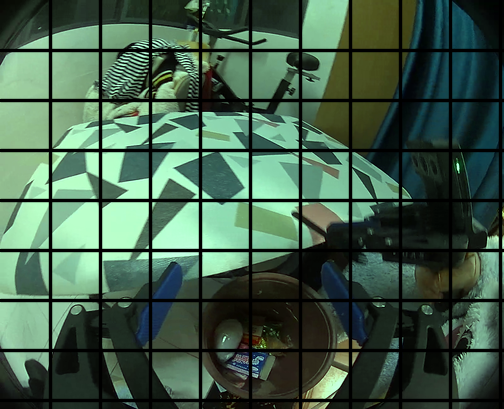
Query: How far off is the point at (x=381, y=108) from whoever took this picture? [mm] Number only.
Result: 607
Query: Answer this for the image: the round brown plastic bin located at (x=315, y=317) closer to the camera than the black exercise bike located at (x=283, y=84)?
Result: Yes.
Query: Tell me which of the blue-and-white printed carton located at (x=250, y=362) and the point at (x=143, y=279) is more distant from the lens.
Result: blue-and-white printed carton located at (x=250, y=362)
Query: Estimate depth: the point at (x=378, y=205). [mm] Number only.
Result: 358
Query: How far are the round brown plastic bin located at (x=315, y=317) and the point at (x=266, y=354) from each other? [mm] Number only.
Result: 159
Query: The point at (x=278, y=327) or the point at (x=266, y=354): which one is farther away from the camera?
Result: point at (x=278, y=327)
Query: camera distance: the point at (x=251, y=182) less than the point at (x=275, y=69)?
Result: Yes.
